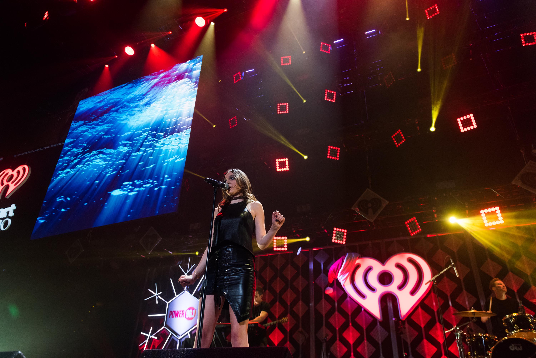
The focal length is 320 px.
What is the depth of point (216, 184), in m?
2.008
